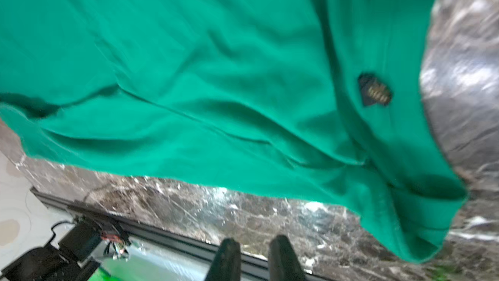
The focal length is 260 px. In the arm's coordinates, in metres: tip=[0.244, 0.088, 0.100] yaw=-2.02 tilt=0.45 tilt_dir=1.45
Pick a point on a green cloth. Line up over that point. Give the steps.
Green cloth: at (168, 23)
Spot straight below the gripper: (306, 132)
Offset right in the picture ≈ -0.099 m
Offset up in the picture ≈ 0.042 m
Picture right, in the arm's axes = (cos(yaw), sin(yaw)) = (cos(-2.02), sin(-2.02)) = (-0.434, -0.901)
Picture up, in the arm's axes = (-sin(yaw), cos(yaw)) = (0.901, -0.434)
Move = offset right * picture right + offset up * picture up = -0.099 * (-0.434, -0.901) + 0.042 * (0.901, -0.434) = (0.081, 0.071) m
Target = tip + move = (0.244, 0.088) + (0.081, 0.071) = (0.325, 0.159) m
Distance to move = sqrt(0.081^2 + 0.071^2) = 0.108 m
Lined up before the move (within 0.02 m)? 0.108 >= 0.02, so no
